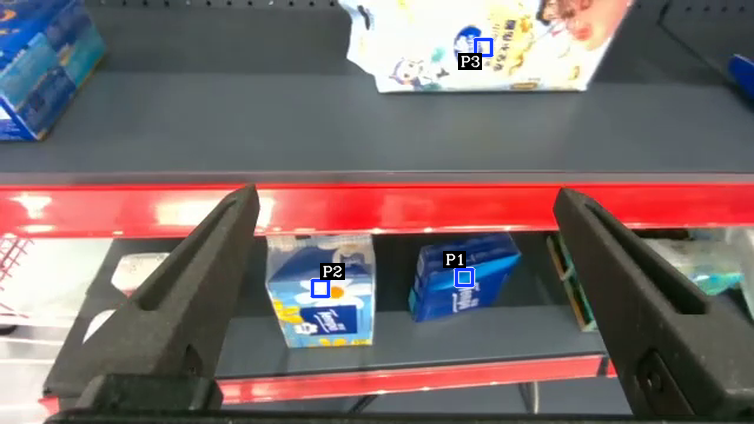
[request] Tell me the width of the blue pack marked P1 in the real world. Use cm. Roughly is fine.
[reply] 16 cm.
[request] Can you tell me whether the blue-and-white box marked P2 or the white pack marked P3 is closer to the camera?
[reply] The white pack.
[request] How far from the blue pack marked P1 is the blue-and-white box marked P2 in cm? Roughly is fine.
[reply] 22 cm.
